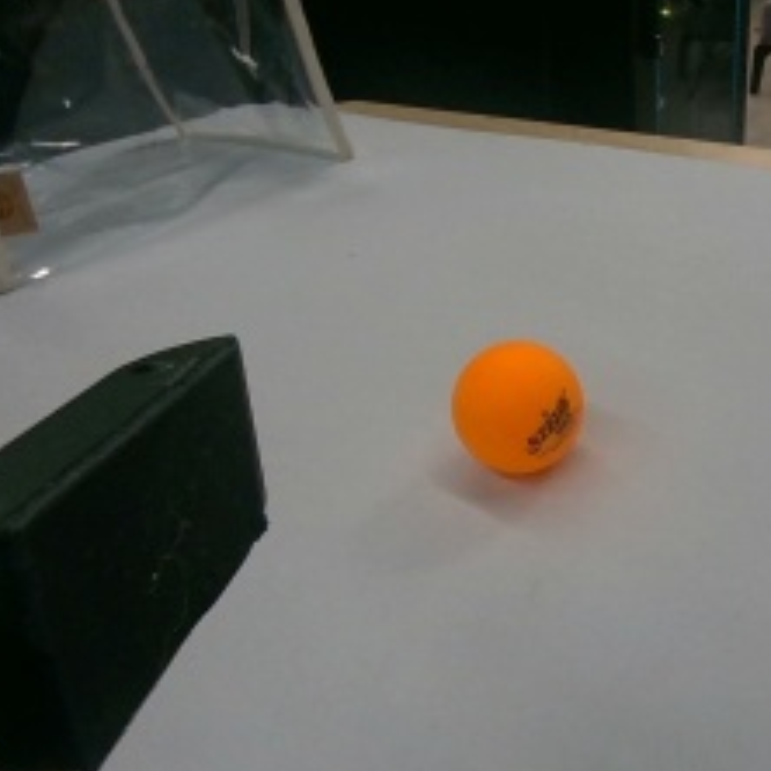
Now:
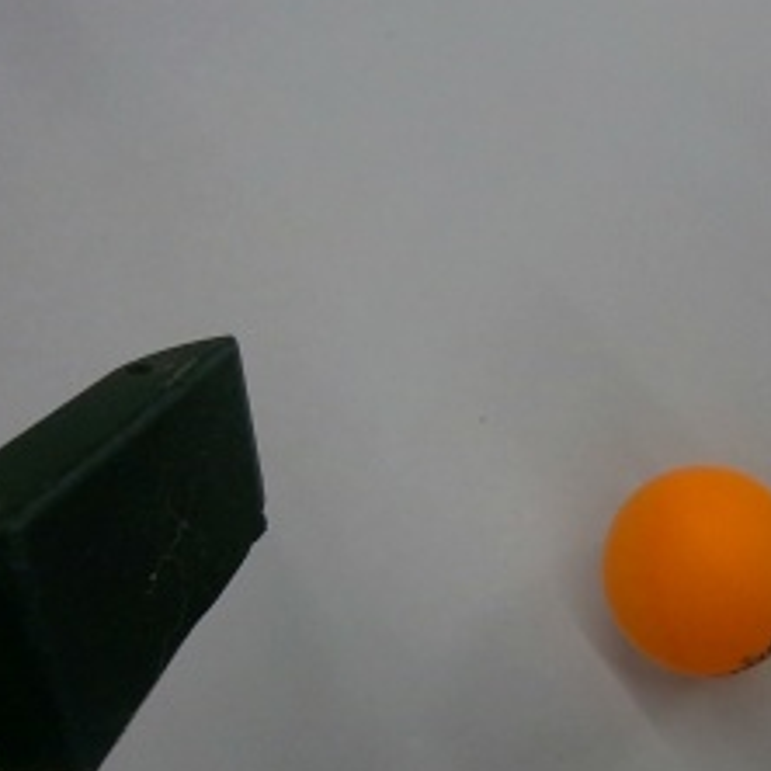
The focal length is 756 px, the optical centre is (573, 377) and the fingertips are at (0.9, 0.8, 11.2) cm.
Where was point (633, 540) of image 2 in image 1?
[467, 380]
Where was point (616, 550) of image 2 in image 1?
[458, 393]
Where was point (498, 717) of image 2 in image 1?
[398, 548]
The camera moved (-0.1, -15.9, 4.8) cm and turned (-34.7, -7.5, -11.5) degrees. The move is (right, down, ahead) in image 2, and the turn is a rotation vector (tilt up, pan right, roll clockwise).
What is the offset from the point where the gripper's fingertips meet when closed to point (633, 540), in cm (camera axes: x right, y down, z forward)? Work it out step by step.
In image 1: (467, 380)
Lens distortion: small
Without the rotation = (467, 380) rotated by (34.7, 7.5, 11.5) degrees = (613, -153)
Shift in y = -153 − 540 = -693 px
Pixels from centre = -153 − 377 = -530 px
Depth = (focal length × move down − pixels from centre × move ahead) / shift = (756 × (-15.9) − (-530) × 4.8) / (-693) = (-12020.4 − (-2544)) / (-693) = -9476.4 / (-693) = 13.7 cm
Right of the camera = (x − centre x) × depth / focal length = (633 − 573) × 13.7 / 756 = 1.1 cm
Down from the camera = (y − centre y) × depth / focal length = (540 − 377) × 13.7 / 756 = 3.0 cm
Offset = (right, down, depth) − fingertips = (1.1, 3.0, 13.7) − (0.9, 0.8, 11.2) = (0.2, 2.2, 2.5) cm
Between the fingers? no
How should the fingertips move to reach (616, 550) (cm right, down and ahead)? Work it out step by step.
In image 1: (458, 393)
Lens distortion: small
Without the rotation = (458, 393) rotated by (34.7, 7.5, 11.5) degrees = (600, -137)
Shift in y = -137 − 550 = -687 px
Pixels from centre = -137 − 377 = -514 px
Depth = (focal length × move down − pixels from centre × move ahead) / shift = (756 × (-15.9) − (-514) × 4.8) / (-687) = (-12020.4 − (-2467.2)) / (-687) = -9553.2 / (-687) = 13.9 cm
Right of the camera = (x − centre x) × depth / focal length = (616 − 573) × 13.9 / 756 = 0.8 cm
Down from the camera = (y − centre y) × depth / focal length = (550 − 377) × 13.9 / 756 = 3.2 cm
Offset = (right, down, depth) − fingertips = (0.8, 3.2, 13.9) − (0.9, 0.8, 11.2) = (-0.1, 2.4, 2.7) cm
Between the fingers? no
